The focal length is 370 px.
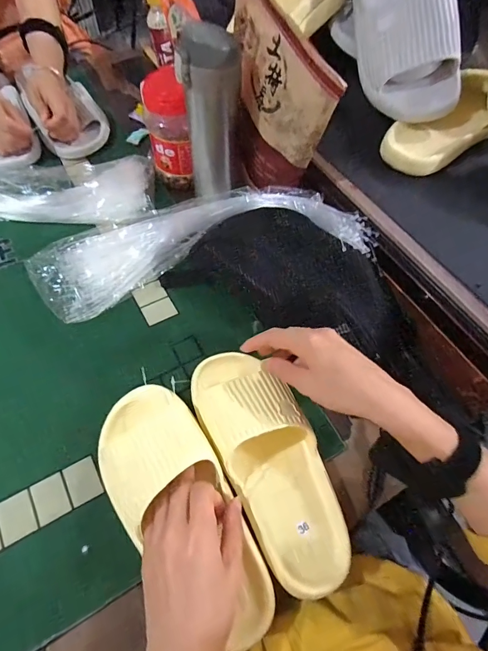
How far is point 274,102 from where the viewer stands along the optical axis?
0.404 m

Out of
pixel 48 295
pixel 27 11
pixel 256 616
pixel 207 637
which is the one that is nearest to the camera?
pixel 207 637

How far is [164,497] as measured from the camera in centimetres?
32.6

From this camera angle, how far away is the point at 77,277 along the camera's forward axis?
46.9 cm

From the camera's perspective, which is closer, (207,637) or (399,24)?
(207,637)

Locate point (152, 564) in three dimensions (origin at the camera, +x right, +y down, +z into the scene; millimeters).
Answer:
(-72, 187, 293)

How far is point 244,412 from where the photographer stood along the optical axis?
356 mm

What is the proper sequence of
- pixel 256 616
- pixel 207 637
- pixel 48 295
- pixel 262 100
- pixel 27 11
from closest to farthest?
pixel 207 637
pixel 256 616
pixel 262 100
pixel 48 295
pixel 27 11

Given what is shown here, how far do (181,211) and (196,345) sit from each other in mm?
191

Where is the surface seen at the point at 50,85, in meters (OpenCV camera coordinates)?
(-0.297, -0.368, 0.573)

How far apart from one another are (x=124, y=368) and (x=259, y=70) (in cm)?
36.4

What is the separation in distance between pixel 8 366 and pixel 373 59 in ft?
1.879

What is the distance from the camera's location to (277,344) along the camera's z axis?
0.360 m

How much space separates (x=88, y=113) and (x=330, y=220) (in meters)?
0.468

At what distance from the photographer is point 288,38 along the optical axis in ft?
1.151

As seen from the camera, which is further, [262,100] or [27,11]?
[27,11]

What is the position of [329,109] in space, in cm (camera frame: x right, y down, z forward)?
(8.2, -20.8, 35.8)

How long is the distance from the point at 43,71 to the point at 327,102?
488 mm

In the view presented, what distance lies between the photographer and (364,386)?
0.314m

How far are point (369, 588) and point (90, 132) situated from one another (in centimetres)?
75.4

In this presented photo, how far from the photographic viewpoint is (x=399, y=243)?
0.410 meters

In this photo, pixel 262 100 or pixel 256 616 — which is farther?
pixel 262 100

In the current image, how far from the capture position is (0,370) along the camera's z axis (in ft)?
1.367
